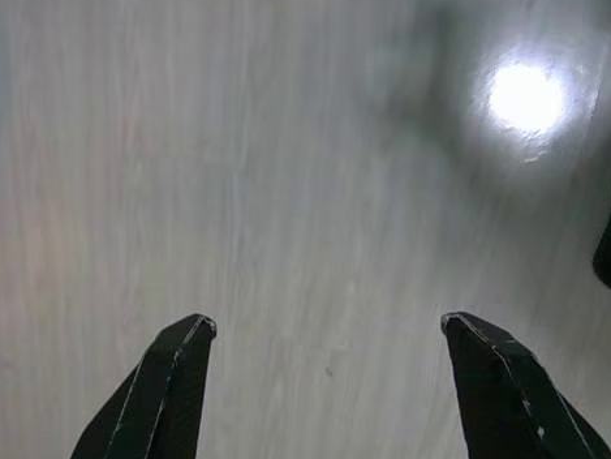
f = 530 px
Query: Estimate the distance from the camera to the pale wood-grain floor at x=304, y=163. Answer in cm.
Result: 65.1 cm
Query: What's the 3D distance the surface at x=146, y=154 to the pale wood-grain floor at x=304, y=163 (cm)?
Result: 22.8 cm
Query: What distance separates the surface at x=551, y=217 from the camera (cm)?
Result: 57.5 cm
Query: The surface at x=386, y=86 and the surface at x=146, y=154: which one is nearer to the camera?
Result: the surface at x=386, y=86
